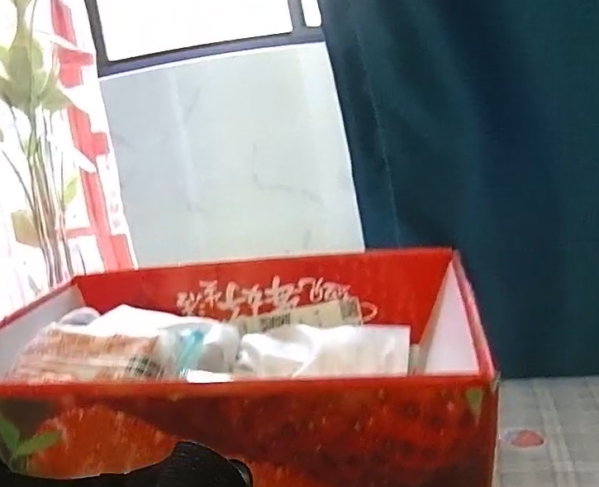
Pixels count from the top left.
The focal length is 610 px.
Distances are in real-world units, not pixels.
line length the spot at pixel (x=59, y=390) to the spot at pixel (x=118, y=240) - 89.8 cm.
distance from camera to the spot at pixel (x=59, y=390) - 25.0 cm.
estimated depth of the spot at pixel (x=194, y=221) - 215.9 cm.
